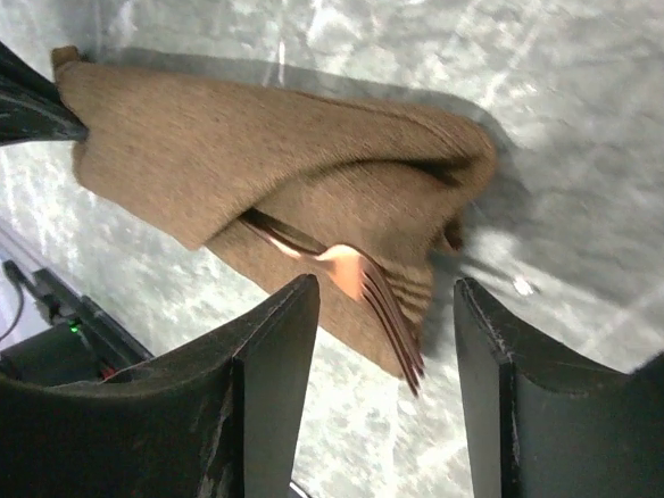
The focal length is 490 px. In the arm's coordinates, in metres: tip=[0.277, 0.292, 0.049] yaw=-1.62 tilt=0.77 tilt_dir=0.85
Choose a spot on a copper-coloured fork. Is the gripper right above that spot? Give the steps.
Copper-coloured fork: at (370, 284)
Going straight down, the gripper lands at: (419, 264)
Gap right in the image: about -0.018 m
Gap up in the image: about -0.013 m
Image right, in the arm's axes = (cos(yaw), sin(yaw)) = (cos(-1.62), sin(-1.62)) = (-0.049, -0.999)
Image up, in the arm's axes = (-sin(yaw), cos(yaw)) = (0.999, -0.049)
Move = gap right * image right + gap up * image up = -0.018 * (-0.049, -0.999) + (-0.013) * (0.999, -0.049) = (-0.012, 0.019) m
New position = tip + move = (0.277, 0.292) + (-0.012, 0.019) = (0.265, 0.311) m
Distance to move = sqrt((-0.012)^2 + 0.019^2) = 0.022 m
Lined up (within 0.02 m)? 0.022 >= 0.02, so no
